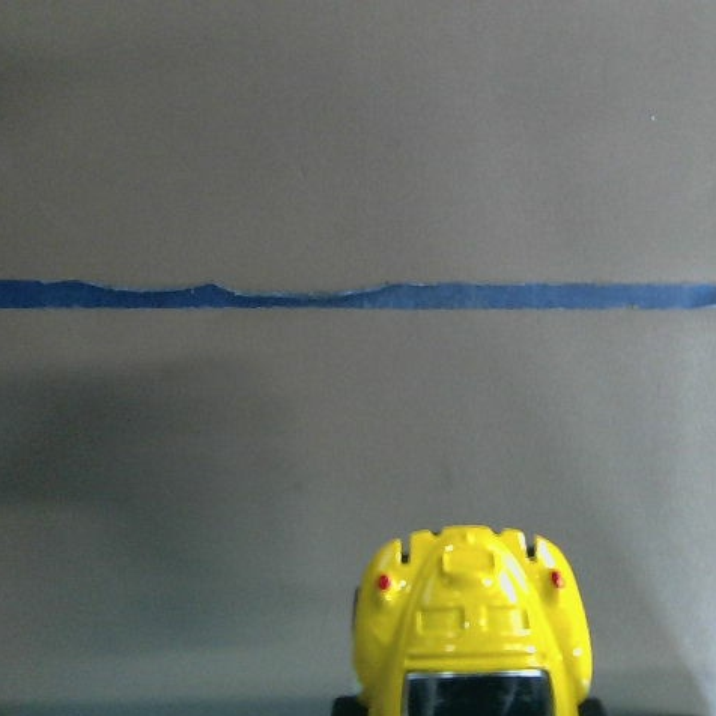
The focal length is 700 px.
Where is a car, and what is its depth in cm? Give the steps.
Pixel: (470, 623)
Endpoints: (352, 623), (587, 623)
Apparent span = 587 - 352 = 235 px
True span ≈ 4.8 cm
Depth = focal length * true span / apparent span = 700 * 4.8 / 235 = 14.3 cm
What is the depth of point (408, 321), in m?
0.25
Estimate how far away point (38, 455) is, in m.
0.25
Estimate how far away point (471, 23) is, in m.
0.24
